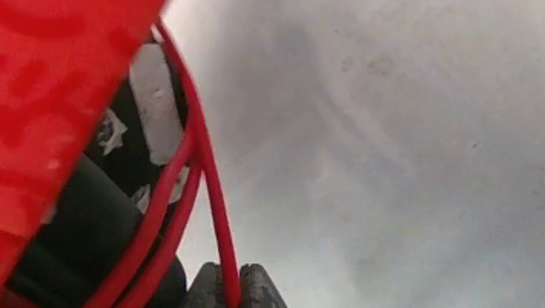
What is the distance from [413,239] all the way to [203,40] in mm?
97

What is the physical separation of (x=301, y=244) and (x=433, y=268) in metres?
0.04

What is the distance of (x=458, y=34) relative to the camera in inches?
6.82

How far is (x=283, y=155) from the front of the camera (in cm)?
19.5

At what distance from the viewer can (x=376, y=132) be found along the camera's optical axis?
0.18 metres

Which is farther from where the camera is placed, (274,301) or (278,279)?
(278,279)

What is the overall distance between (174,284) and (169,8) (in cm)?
13.0

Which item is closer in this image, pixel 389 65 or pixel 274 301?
pixel 274 301

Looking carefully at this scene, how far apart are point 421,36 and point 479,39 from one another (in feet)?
0.05

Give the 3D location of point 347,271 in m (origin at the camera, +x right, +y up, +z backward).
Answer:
(0.020, -0.032, -0.177)

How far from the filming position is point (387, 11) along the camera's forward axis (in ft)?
0.61

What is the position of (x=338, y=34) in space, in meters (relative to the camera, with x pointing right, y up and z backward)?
(0.018, 0.034, -0.192)

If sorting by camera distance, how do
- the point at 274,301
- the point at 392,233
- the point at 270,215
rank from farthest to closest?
the point at 270,215, the point at 392,233, the point at 274,301

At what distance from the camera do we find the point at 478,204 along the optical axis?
16.2cm

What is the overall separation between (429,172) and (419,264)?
2.3 cm

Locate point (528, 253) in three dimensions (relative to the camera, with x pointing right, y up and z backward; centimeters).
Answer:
(5.9, -2.3, -15.4)

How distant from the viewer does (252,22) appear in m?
0.21

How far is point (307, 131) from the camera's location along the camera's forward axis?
19.2 cm

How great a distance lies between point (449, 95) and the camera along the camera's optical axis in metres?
0.17

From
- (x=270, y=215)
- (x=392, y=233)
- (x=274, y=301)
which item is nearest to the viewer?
(x=274, y=301)

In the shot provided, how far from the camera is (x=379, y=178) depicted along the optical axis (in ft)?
0.58

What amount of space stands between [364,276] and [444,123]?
0.146ft
